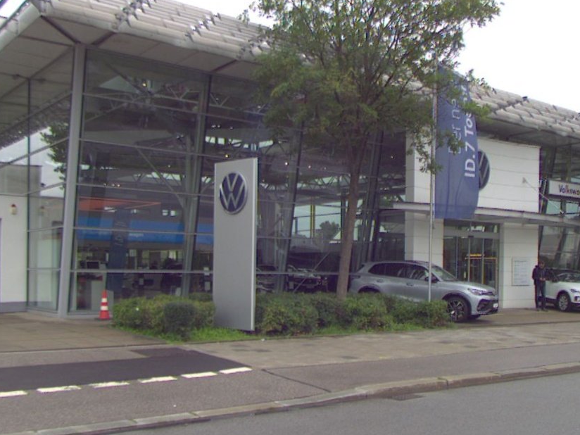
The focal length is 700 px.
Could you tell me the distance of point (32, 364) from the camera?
33.4ft

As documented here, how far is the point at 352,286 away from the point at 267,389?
12.7m

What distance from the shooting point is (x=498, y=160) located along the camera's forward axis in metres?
26.2

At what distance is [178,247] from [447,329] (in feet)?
35.0

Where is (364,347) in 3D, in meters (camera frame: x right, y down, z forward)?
(1.47, 2.48, 13.74)

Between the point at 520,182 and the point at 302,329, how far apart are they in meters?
14.6

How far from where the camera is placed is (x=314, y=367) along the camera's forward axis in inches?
432

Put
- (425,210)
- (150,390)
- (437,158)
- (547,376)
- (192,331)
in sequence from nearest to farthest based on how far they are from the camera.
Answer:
(150,390)
(547,376)
(192,331)
(437,158)
(425,210)

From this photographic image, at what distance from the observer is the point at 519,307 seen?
25176 millimetres

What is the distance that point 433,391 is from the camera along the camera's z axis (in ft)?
32.0

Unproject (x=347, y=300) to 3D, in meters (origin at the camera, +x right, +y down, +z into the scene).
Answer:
(1.41, 1.97, 17.11)

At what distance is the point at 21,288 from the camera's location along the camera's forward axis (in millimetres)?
20112

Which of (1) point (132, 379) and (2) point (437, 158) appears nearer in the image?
(1) point (132, 379)

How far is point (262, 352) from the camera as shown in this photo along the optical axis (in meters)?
12.4

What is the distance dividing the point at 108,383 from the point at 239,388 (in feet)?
5.84

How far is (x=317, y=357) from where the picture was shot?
11.9 m

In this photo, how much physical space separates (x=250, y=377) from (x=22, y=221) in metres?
12.7

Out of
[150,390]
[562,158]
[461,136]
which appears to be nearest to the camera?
[150,390]

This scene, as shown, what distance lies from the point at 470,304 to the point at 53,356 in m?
12.6

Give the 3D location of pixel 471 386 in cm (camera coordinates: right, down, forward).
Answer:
(272, 242, 1035)

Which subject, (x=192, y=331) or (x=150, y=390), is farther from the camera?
(x=192, y=331)

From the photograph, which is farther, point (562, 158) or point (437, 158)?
point (562, 158)

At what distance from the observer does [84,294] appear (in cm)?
2199
